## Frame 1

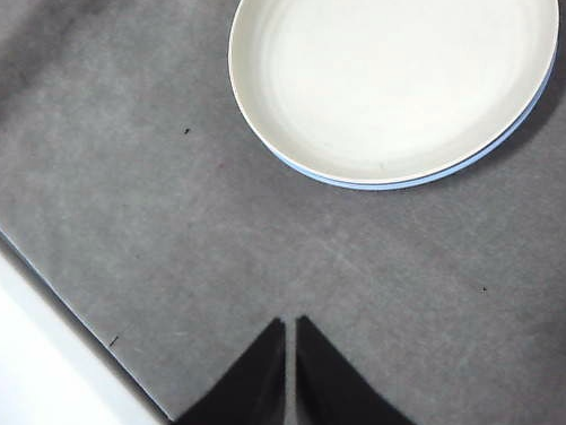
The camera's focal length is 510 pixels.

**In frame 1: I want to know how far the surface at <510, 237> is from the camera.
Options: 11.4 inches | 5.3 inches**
11.4 inches

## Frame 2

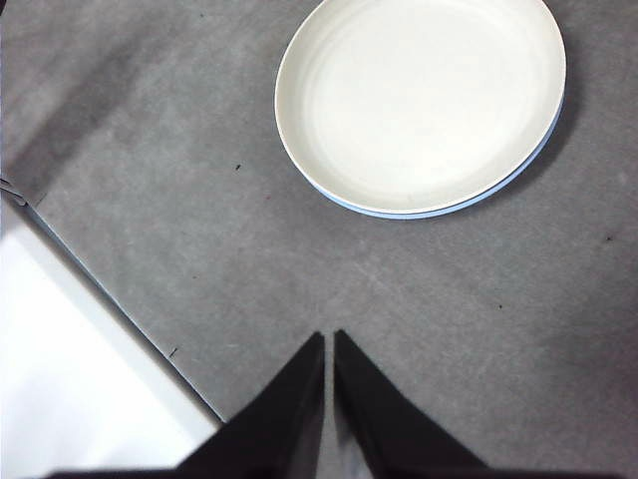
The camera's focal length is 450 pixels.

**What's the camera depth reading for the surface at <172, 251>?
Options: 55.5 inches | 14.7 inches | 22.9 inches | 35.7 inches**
14.7 inches

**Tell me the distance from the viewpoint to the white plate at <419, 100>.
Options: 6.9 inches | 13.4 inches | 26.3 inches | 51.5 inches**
13.4 inches

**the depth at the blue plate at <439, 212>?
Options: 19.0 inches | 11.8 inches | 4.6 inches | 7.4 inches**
11.8 inches

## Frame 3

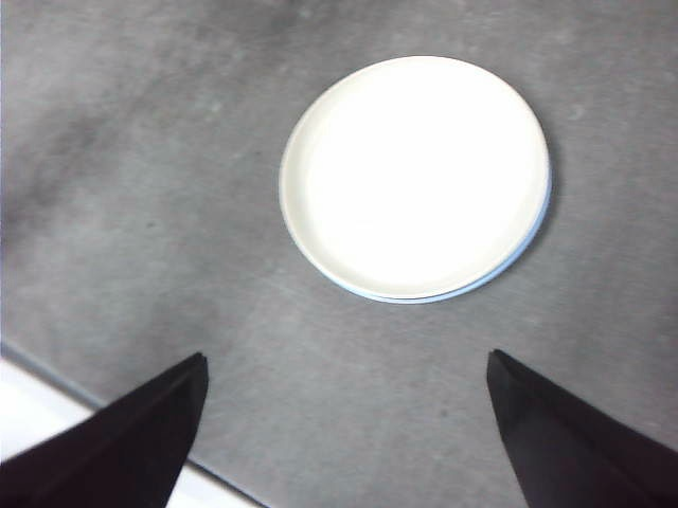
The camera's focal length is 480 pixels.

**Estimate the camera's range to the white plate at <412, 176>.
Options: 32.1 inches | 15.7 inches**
15.7 inches

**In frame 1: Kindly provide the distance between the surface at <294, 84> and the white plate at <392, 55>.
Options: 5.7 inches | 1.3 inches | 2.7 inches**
2.7 inches

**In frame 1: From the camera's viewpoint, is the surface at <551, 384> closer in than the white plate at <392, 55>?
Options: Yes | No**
Yes

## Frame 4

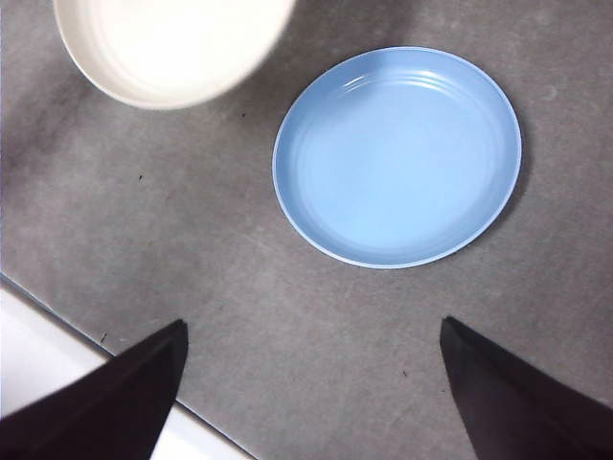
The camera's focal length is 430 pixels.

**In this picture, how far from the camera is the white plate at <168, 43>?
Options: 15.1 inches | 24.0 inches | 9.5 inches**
15.1 inches

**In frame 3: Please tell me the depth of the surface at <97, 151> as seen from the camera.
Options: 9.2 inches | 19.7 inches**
19.7 inches

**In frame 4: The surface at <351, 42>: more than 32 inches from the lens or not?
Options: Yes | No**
No

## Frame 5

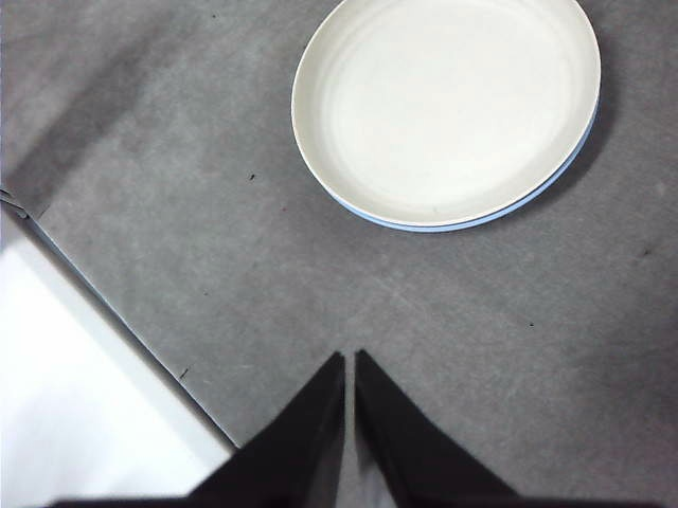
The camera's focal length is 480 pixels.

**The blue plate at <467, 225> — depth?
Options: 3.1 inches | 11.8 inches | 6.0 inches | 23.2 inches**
11.8 inches

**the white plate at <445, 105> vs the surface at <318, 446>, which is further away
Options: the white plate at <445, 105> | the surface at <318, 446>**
the white plate at <445, 105>

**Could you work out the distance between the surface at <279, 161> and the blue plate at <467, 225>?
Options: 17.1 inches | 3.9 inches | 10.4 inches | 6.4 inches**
6.4 inches

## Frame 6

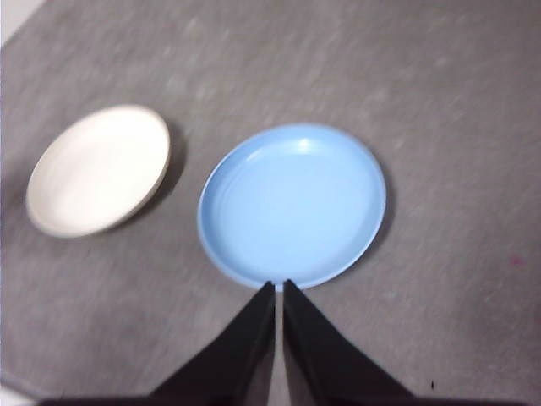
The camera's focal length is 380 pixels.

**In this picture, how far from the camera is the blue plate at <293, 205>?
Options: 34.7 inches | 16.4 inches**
16.4 inches

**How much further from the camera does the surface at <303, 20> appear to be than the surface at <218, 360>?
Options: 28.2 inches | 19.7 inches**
19.7 inches

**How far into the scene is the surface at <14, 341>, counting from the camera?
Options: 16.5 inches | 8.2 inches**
16.5 inches

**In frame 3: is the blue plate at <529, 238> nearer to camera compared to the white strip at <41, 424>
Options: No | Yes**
Yes

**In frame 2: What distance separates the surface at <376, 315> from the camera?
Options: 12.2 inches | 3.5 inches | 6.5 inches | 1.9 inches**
12.2 inches

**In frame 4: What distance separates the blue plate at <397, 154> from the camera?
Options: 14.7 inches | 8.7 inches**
14.7 inches

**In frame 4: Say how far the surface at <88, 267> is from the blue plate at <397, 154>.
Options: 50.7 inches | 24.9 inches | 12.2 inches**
12.2 inches

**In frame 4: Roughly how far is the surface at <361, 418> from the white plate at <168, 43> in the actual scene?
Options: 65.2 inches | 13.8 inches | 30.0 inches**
13.8 inches

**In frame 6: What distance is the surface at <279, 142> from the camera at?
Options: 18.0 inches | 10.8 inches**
18.0 inches

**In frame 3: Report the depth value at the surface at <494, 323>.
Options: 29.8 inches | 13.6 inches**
13.6 inches

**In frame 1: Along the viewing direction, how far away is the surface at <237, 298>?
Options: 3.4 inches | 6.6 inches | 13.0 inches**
13.0 inches

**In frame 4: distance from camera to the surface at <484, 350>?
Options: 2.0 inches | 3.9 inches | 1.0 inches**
3.9 inches

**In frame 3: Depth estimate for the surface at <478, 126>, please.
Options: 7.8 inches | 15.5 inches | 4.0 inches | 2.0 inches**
15.5 inches

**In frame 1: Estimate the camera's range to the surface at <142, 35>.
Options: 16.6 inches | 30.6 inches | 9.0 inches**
16.6 inches

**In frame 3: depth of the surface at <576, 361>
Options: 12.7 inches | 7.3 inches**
12.7 inches

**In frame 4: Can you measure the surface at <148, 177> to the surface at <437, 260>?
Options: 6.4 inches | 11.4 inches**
11.4 inches

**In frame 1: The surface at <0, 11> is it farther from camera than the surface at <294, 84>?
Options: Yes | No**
Yes

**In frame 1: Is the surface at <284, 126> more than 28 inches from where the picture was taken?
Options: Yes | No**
No

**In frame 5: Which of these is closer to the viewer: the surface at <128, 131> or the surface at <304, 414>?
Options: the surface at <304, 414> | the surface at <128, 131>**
the surface at <304, 414>

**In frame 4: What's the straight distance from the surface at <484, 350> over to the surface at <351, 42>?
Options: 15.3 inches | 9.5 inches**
15.3 inches

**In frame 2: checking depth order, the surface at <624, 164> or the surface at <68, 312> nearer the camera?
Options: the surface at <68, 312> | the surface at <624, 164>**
the surface at <624, 164>

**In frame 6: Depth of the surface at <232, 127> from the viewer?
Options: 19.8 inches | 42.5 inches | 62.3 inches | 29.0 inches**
19.8 inches

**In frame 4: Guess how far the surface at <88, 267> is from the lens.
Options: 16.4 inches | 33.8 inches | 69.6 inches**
16.4 inches

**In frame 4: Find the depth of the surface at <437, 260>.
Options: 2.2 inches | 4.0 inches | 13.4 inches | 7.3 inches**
13.4 inches

